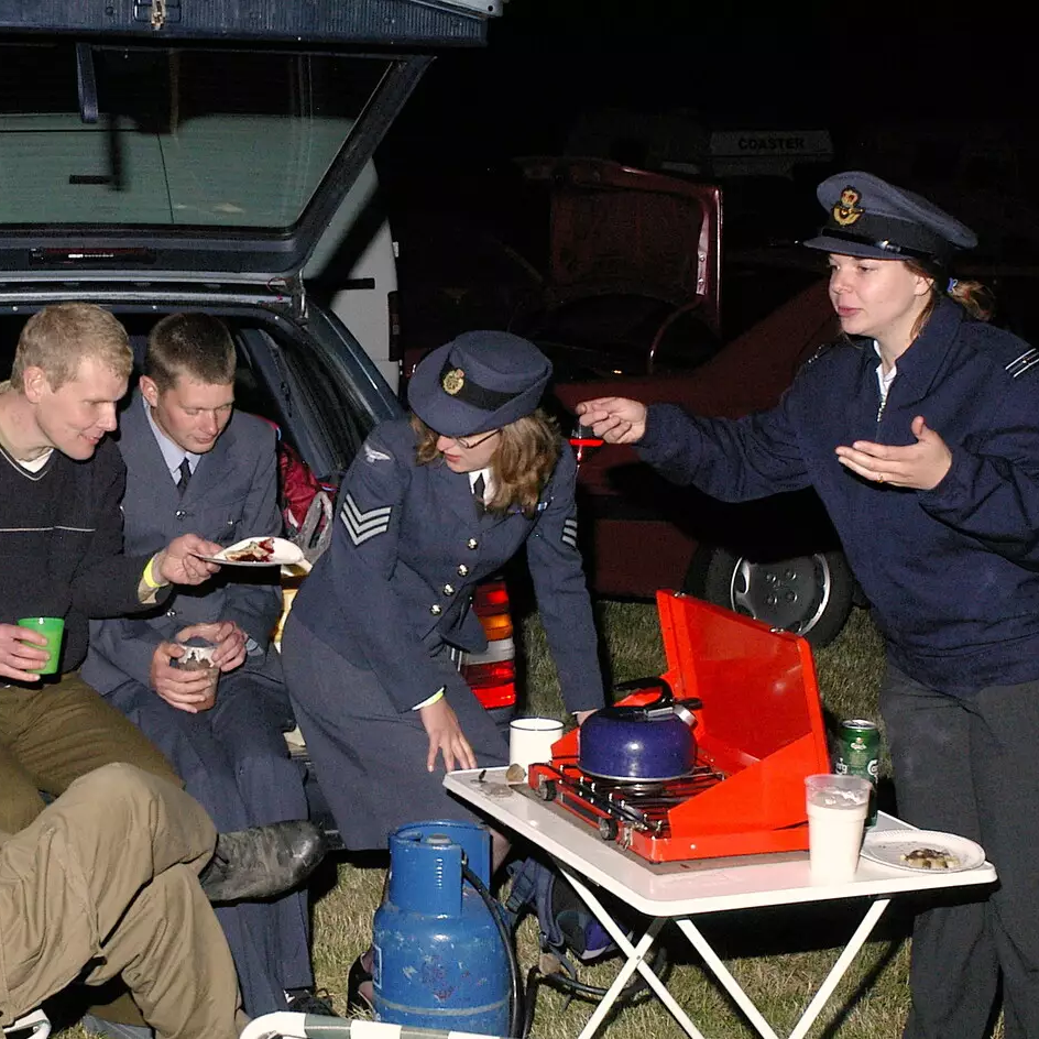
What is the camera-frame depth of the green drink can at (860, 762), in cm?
346.9
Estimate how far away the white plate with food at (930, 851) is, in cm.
335.9
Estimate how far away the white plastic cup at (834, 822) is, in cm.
316.2
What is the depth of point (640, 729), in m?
3.451
